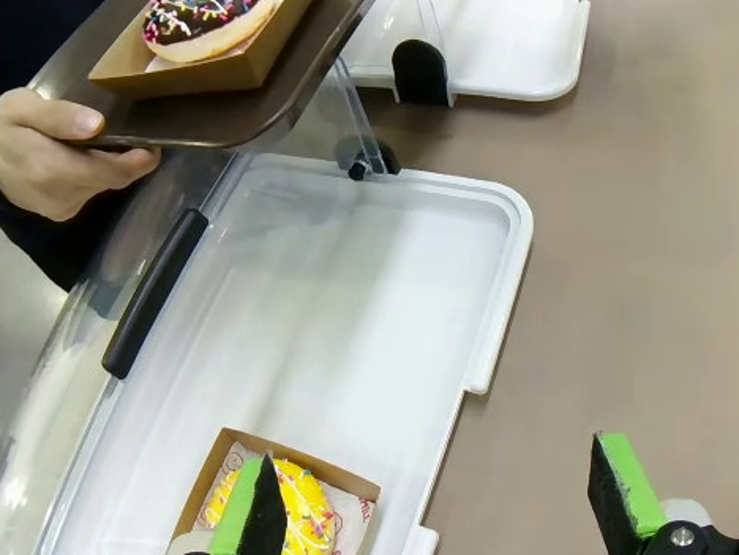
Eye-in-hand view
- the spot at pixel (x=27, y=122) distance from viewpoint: 31.6 centimeters
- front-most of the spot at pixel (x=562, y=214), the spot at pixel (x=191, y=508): The spot at pixel (x=191, y=508)
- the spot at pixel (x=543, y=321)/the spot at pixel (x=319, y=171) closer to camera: The spot at pixel (x=543, y=321)
